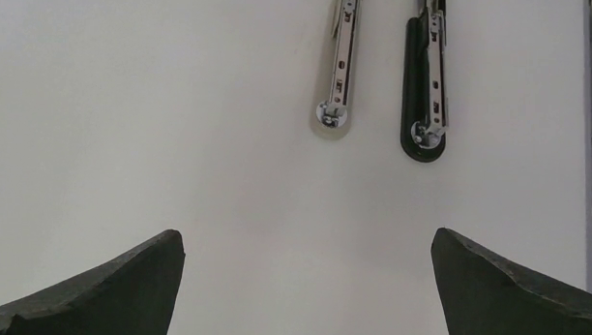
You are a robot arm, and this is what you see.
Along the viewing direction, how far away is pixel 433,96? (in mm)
367 mm
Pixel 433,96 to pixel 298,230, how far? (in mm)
169 mm
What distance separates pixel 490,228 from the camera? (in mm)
356 mm
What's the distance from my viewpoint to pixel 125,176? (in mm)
336 mm
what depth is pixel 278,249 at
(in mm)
328 mm
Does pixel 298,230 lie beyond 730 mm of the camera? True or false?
false
